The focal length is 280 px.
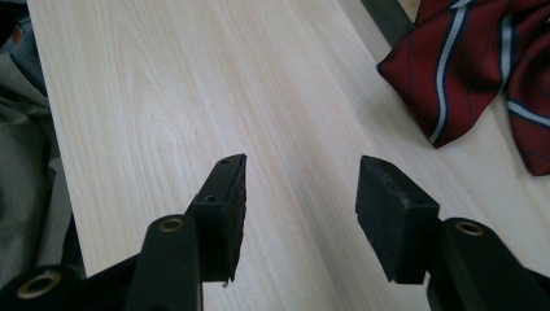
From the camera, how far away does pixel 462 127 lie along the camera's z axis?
0.492 ft

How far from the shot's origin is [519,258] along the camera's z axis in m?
0.143

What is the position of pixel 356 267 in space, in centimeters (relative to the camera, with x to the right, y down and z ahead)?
(4.4, 6.1, 15.1)

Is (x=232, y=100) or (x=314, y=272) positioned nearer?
(x=314, y=272)

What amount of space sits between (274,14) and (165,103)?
0.096 meters

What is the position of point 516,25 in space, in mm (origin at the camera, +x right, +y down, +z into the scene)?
(122, -66, 142)

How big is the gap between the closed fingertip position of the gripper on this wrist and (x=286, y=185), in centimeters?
5.5

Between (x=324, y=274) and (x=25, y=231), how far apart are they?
254mm

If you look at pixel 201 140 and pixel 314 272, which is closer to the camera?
pixel 314 272

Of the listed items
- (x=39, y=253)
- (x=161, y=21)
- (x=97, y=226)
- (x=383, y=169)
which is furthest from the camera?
(x=39, y=253)

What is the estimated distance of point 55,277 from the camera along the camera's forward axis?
0.054 m

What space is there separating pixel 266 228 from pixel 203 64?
0.387ft

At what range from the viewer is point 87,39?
212 mm

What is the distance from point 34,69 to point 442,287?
36.2 cm

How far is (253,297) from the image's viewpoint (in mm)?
155

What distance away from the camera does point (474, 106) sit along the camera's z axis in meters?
0.151

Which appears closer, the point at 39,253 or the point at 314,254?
the point at 314,254

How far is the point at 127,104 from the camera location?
194 mm

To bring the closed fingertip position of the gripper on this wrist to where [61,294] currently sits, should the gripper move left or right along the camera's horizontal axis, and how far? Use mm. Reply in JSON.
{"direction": "left", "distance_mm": 47}

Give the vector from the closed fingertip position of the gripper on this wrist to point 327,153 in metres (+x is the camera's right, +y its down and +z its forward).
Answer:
(0.023, -0.008, 0.055)

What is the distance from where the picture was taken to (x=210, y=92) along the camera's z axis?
0.187 m

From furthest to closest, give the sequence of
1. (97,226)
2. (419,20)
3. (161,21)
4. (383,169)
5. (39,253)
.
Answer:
1. (39,253)
2. (161,21)
3. (97,226)
4. (419,20)
5. (383,169)

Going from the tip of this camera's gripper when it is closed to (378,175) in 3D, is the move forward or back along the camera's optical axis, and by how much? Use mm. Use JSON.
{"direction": "back", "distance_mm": 27}

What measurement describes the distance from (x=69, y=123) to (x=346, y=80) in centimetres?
19.2

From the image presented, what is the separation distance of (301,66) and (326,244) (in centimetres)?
11.0

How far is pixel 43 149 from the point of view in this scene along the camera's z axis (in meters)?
0.268

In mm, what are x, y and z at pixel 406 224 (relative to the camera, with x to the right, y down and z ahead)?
(33, 17, 70)
